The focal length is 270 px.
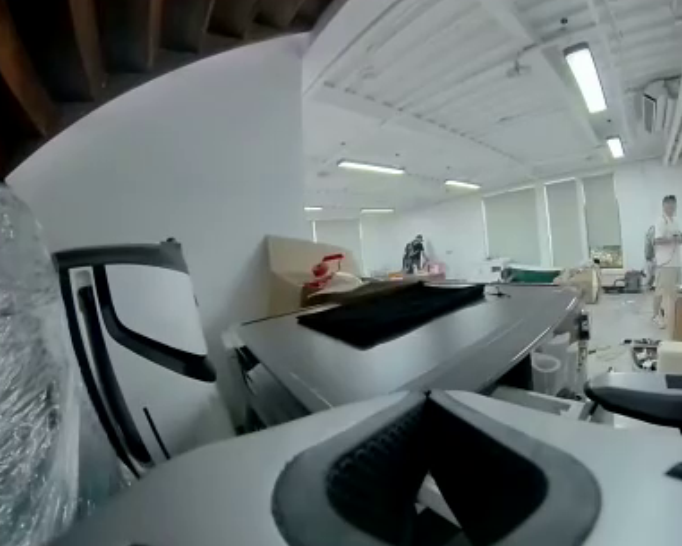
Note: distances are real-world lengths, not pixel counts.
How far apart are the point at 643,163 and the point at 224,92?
5.673 metres

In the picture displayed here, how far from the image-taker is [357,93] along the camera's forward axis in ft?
8.128

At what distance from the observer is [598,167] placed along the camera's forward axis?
3.026 metres

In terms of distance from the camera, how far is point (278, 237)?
5.202 feet

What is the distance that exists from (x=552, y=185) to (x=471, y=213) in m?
1.642

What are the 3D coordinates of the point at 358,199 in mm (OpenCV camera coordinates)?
(323, -1479, 5379)

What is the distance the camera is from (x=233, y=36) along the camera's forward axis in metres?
1.239

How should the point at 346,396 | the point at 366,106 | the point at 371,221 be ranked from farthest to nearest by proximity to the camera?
the point at 371,221 → the point at 366,106 → the point at 346,396

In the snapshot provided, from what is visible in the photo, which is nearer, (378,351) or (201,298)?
(378,351)

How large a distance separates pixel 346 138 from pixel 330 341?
3.666m

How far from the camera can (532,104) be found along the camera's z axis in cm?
223.3

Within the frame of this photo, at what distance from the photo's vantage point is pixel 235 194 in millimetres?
1455

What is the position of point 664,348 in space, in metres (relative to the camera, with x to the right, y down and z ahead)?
(2.098, 0.574, 0.941)

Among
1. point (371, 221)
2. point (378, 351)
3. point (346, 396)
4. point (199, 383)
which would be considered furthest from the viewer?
point (371, 221)

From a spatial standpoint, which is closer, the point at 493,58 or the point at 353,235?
the point at 493,58

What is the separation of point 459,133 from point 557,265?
307.0 cm

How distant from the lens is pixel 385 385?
236mm

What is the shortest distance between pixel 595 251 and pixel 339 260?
4892 millimetres

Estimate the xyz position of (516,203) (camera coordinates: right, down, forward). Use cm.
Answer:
(317.6, -131.7, 415.1)

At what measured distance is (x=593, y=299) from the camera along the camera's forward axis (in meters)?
3.155

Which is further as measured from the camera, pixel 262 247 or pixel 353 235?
pixel 353 235

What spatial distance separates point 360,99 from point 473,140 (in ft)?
6.558

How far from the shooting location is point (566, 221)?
359.7 centimetres
